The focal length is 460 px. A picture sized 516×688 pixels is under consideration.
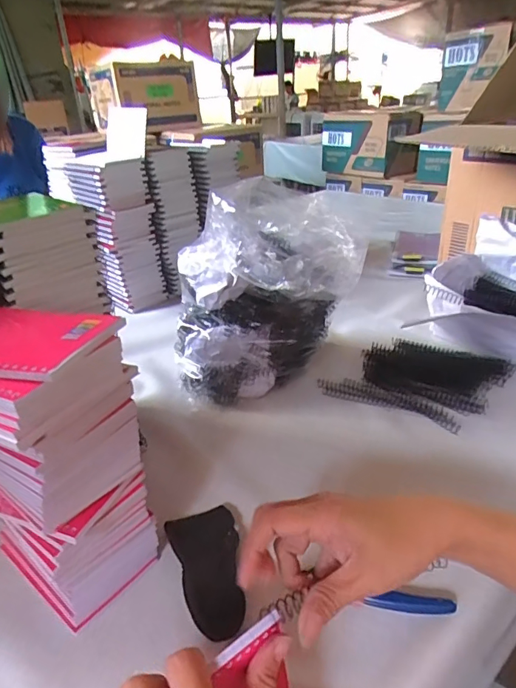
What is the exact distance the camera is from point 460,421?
1.730 ft

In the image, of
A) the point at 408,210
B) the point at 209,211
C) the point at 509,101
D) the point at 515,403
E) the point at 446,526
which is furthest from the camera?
the point at 408,210

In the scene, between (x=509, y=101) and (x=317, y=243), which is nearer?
(x=317, y=243)

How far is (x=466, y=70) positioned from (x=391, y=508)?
6.715ft

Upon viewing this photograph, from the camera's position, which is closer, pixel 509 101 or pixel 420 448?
pixel 420 448

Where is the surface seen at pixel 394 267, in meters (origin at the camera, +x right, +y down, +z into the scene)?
(0.291, -0.163, 0.970)

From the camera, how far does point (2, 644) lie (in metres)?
0.35

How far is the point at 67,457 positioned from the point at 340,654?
232mm

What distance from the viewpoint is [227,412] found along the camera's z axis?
0.59 meters

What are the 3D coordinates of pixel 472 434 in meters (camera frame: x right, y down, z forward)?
(0.241, 0.102, 0.512)

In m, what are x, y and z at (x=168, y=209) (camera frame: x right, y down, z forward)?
(-0.166, -0.251, 0.845)

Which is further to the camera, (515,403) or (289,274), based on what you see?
(515,403)

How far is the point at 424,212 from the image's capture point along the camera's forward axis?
1402 millimetres

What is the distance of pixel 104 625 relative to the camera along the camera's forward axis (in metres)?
0.35

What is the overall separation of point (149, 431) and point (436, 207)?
123.1cm

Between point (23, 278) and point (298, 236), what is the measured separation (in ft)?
1.09

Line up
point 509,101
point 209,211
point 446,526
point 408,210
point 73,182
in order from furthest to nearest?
point 408,210, point 73,182, point 509,101, point 209,211, point 446,526

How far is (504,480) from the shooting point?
1.513 ft

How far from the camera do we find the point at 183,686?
0.24 metres

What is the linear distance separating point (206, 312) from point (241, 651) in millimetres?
380

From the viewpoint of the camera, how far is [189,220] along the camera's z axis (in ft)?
2.87

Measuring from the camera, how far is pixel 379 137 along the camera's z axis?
202.5 centimetres

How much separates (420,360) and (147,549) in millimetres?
443
